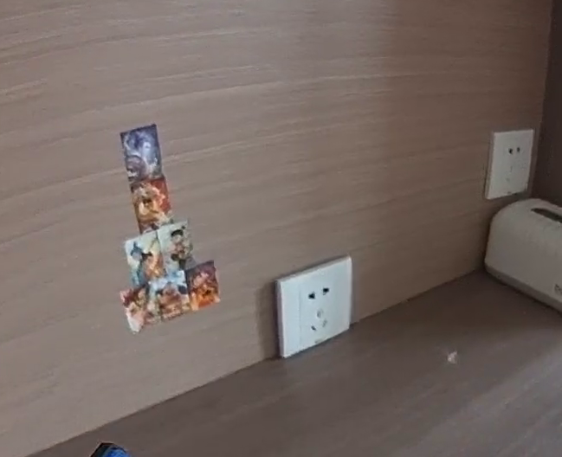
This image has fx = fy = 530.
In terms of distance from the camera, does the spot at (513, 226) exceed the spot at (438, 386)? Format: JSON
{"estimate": true}
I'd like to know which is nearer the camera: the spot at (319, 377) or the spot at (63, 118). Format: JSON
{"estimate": "spot at (63, 118)"}
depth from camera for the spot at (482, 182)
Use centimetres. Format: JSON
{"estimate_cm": 60.4}
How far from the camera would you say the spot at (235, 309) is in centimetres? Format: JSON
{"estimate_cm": 47.2}
